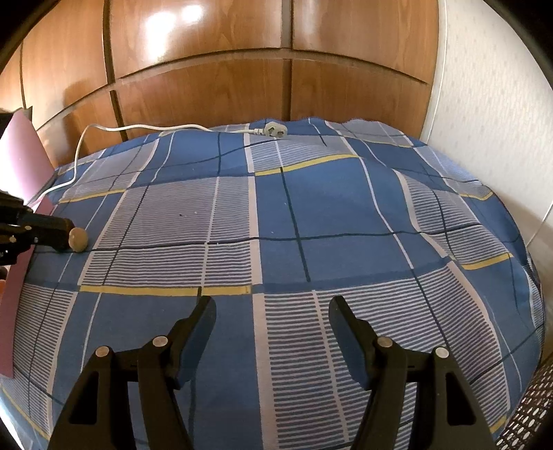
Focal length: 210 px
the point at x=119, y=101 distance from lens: 30.2 cm.
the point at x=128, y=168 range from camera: 27.6 cm.
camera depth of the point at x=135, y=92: 29.9 cm.
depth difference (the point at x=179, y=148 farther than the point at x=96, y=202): 7.2 cm.
